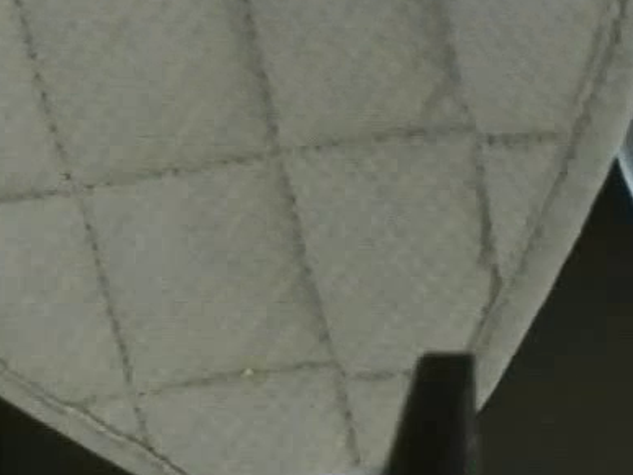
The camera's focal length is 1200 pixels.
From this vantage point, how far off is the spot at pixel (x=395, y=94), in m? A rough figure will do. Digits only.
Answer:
0.28
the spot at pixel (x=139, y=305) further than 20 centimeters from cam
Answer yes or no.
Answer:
yes
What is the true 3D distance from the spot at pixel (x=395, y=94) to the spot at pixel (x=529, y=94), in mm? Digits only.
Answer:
31
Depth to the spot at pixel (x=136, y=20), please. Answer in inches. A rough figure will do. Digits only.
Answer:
12
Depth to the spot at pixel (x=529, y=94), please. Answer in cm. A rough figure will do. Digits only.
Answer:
28
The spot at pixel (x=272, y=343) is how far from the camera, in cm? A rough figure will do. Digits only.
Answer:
30
